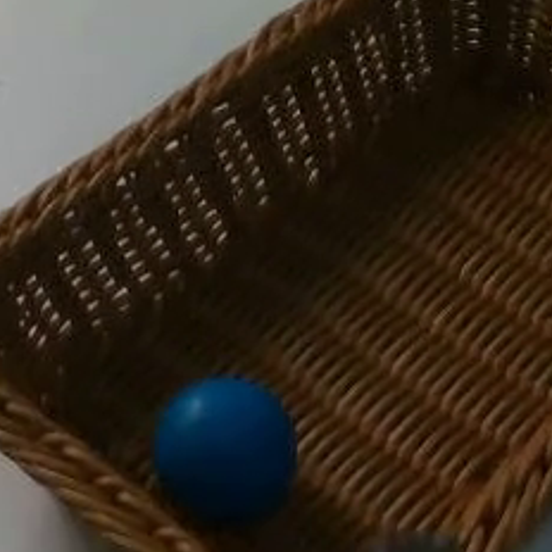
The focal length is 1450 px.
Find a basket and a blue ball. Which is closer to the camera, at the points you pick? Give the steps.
Basket: pixel (462, 205), depth ≈ 55.4 cm
Blue ball: pixel (224, 438), depth ≈ 43.3 cm
Compare the depths: 43.3 < 55.4
Closer: blue ball
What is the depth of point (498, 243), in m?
0.541
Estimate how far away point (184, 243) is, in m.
0.520
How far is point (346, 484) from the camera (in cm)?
47.1
